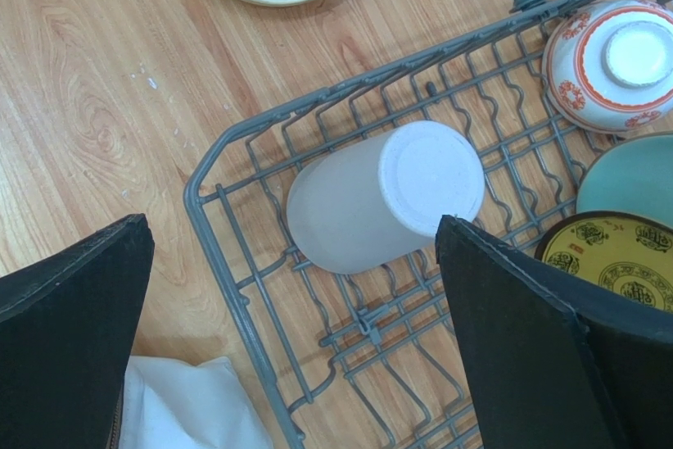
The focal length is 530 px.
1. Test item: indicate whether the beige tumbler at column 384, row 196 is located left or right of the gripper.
right
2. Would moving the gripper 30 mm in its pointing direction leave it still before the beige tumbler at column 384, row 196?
yes
